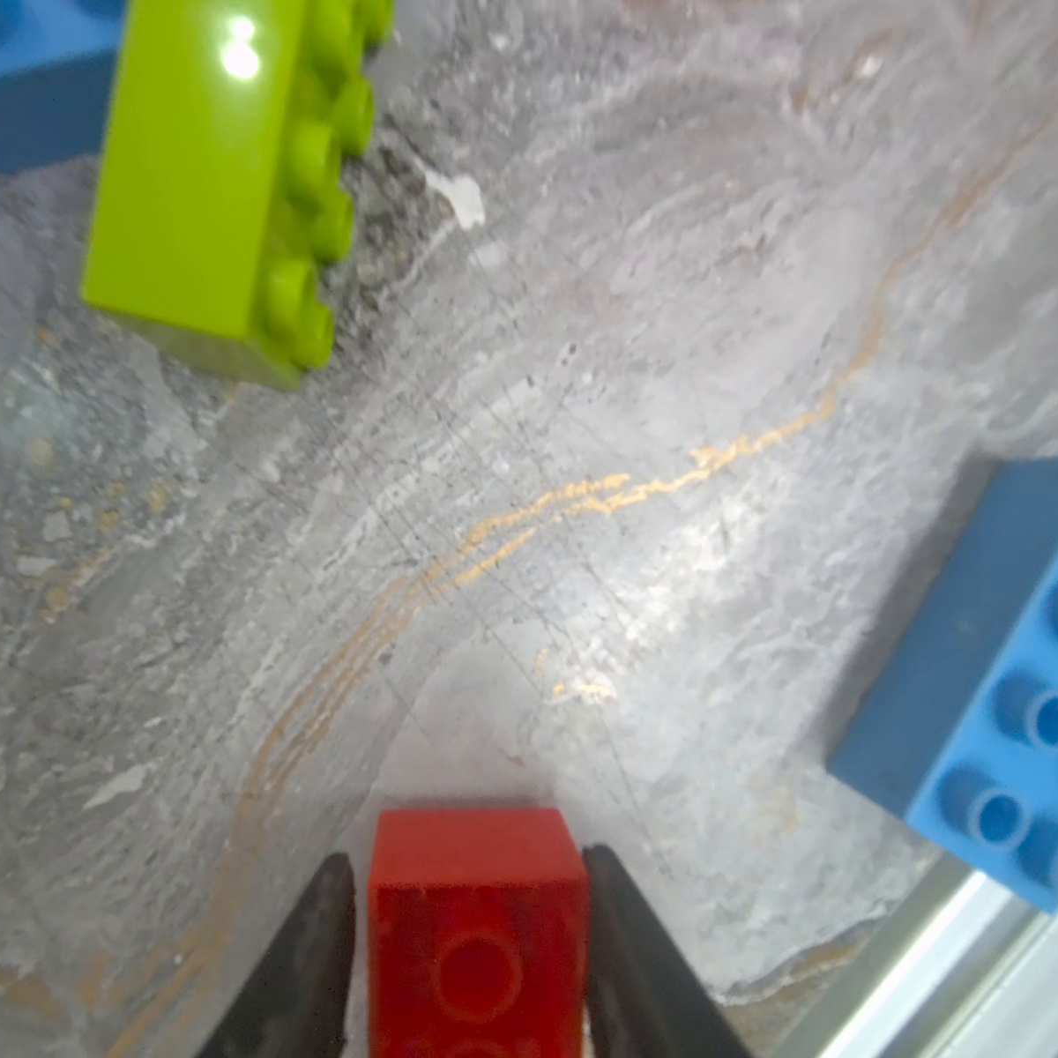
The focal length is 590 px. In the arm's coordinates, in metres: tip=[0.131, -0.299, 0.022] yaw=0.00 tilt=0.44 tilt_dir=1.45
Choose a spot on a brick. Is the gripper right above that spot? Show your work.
Brick: at (475, 935)
Where the gripper would land: (461, 888)
Gap right in the picture ~ 0.001 m
Gap up in the picture ~ 0.002 m
Picture right, in the arm's axes = (cos(yaw), sin(yaw)) = (cos(0.00), sin(0.00)) = (1.000, 0.000)
Picture up, in the arm's axes = (-sin(yaw), cos(yaw)) = (0.000, 1.000)
Move = gap right * picture right + gap up * picture up = 0.001 * (1.000, 0.000) + 0.002 * (0.000, 1.000) = (0.001, 0.002) m
Target = tip + move = (0.131, -0.299) + (0.001, 0.002) = (0.132, -0.297) m
Distance to move = sqrt(0.001**2 + 0.002**2) = 0.002 m
Lined up (within 0.02 m)? 0.002 < 0.02, so yes
